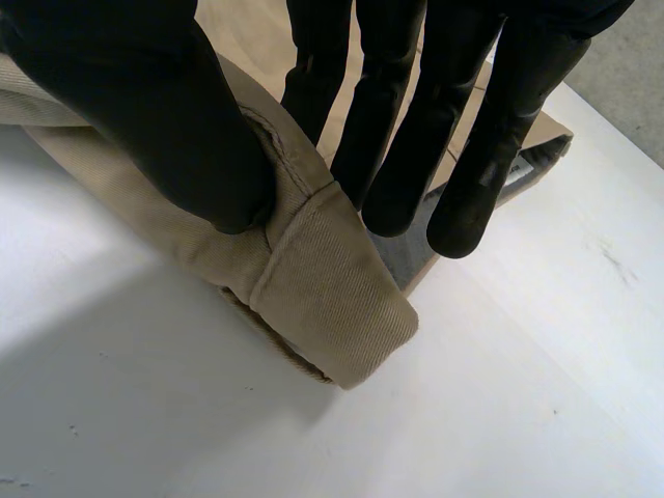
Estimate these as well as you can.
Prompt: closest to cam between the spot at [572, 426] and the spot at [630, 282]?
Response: the spot at [572, 426]

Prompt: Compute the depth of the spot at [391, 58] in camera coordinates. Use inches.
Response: 5.0 in

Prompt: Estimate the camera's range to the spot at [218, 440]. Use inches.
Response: 5.0 in

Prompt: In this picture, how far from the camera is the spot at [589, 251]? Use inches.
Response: 12.6 in

